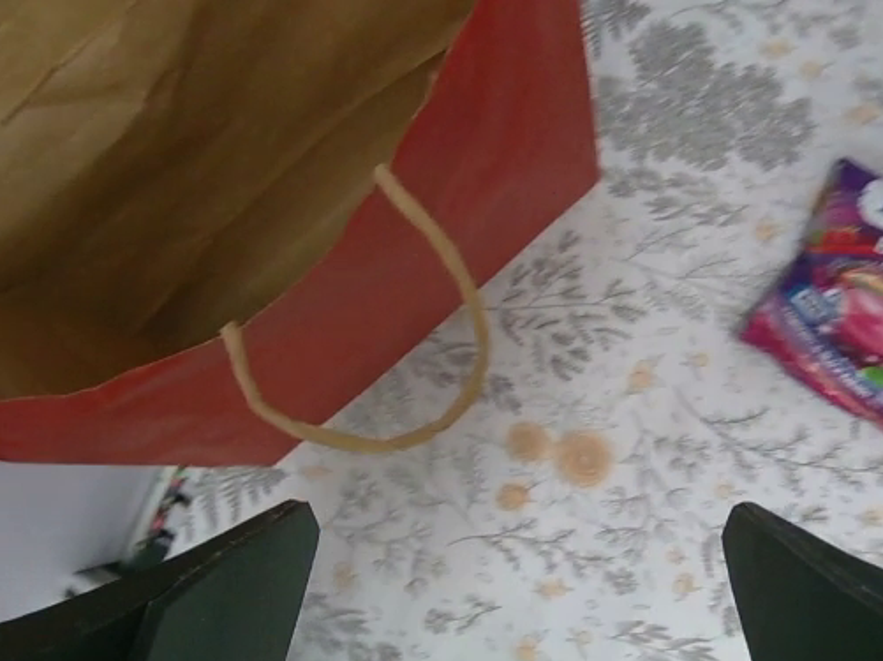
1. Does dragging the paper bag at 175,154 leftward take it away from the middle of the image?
Yes.
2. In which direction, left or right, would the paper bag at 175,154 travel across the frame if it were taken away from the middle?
Left.
